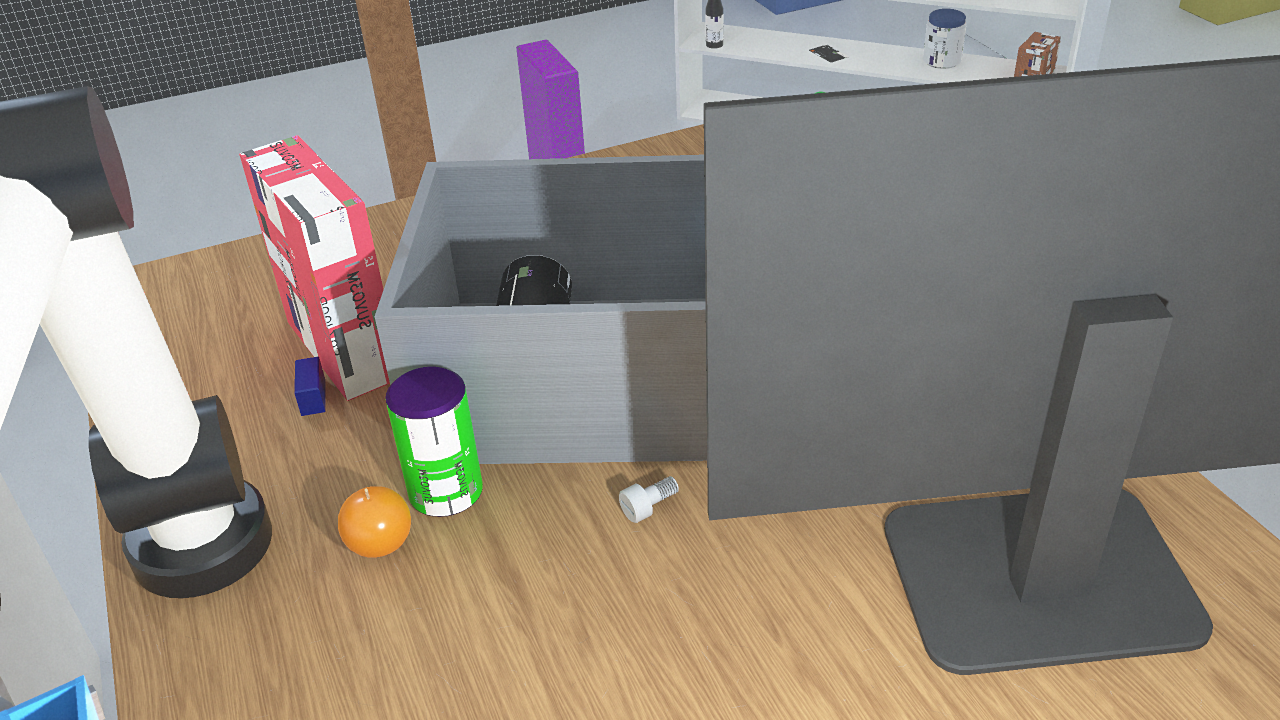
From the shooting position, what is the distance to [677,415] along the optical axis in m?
1.027

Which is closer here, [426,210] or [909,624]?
[909,624]

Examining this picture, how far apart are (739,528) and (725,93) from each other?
7.119ft

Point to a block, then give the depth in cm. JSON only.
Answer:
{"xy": [309, 386], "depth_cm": 111.8}

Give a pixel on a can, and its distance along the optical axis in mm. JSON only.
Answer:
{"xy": [435, 440], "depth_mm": 960}

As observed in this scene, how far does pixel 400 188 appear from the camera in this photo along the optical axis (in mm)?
2514

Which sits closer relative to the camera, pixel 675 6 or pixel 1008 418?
pixel 1008 418

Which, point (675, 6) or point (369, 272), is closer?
point (369, 272)

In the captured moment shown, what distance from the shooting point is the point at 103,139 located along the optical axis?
0.704m

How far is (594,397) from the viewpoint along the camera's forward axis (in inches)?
40.01

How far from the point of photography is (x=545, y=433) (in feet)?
3.426

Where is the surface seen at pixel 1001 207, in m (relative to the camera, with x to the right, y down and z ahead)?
(0.219, -0.093, 0.708)

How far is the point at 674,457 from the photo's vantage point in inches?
41.69

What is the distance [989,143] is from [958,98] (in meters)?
0.038

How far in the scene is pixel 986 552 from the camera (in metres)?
0.948

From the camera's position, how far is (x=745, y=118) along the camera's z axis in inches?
25.78

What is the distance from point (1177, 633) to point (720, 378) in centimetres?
41.5

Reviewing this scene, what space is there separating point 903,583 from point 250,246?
865 mm

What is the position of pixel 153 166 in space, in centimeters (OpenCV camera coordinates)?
(-118.5, -47.1, 284.1)
